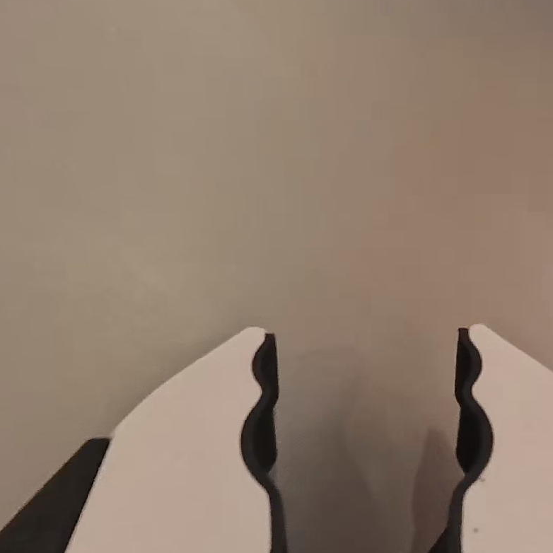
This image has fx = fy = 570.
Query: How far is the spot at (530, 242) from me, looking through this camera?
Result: 198 mm
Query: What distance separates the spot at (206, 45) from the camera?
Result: 217 mm
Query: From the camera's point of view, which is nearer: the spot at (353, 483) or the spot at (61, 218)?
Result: the spot at (353, 483)
